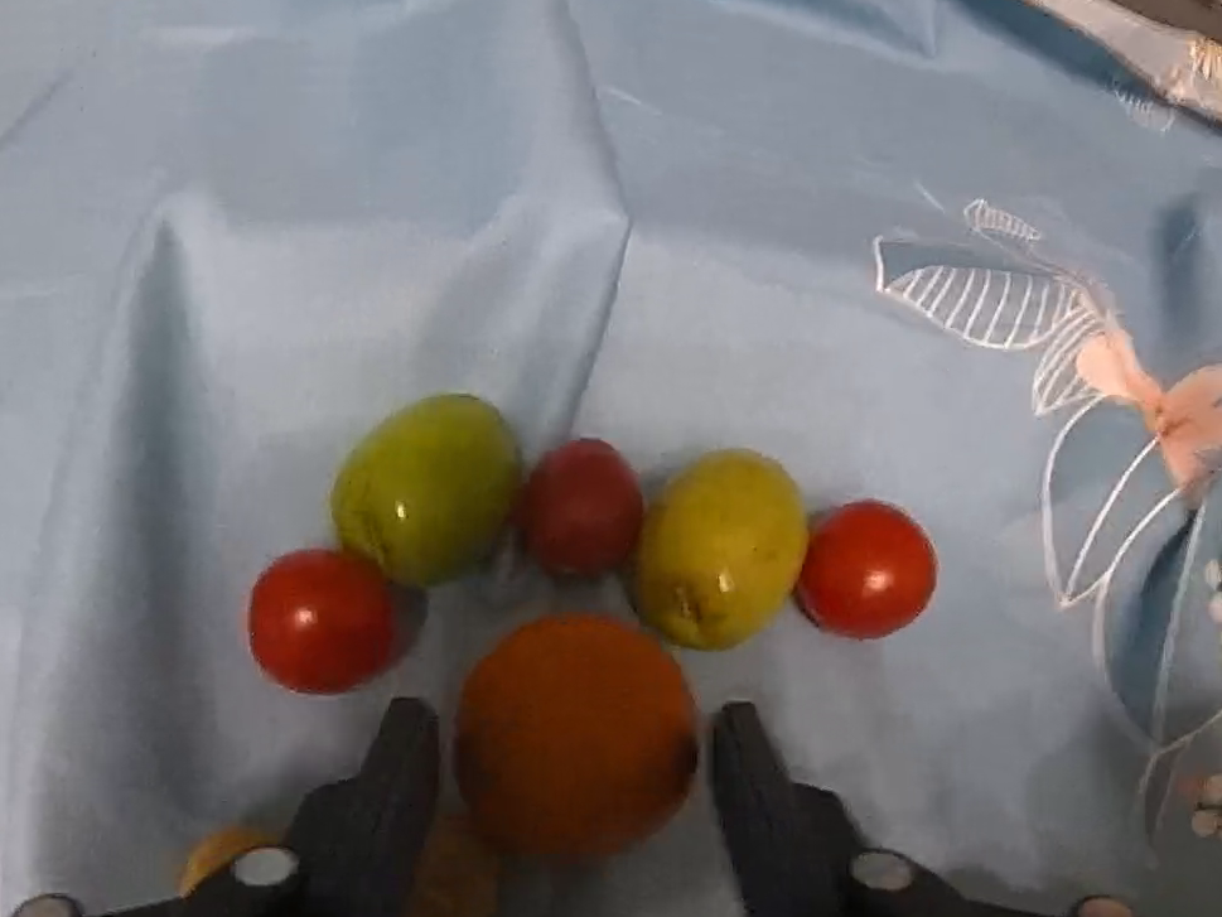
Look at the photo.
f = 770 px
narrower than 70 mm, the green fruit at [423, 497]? Yes.
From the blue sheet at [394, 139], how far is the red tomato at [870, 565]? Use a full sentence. Measured in 3D, the distance from the blue sheet at [394, 139] to the red tomato at [870, 565] is 170 mm.
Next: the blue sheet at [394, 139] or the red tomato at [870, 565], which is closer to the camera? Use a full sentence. Between the blue sheet at [394, 139] and the red tomato at [870, 565], the one that comes first in depth is the red tomato.
